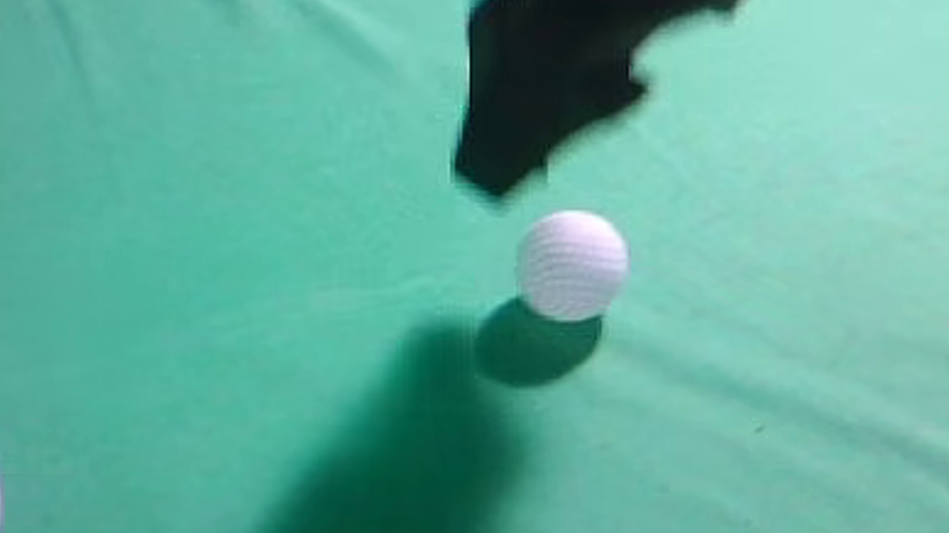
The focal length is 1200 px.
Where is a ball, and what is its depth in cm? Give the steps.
Location: (571, 255)
Opposite edges: (573, 211), (573, 321)
Size in the image = 321 − 211 = 110 px
Physical size ≈ 3.9 cm
Depth = focal length × physical size ÷ size in the image = 1200 × 3.9 ÷ 110 = 42.5 cm
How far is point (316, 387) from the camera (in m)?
0.425
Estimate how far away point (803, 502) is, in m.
0.383
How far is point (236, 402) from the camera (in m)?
0.420
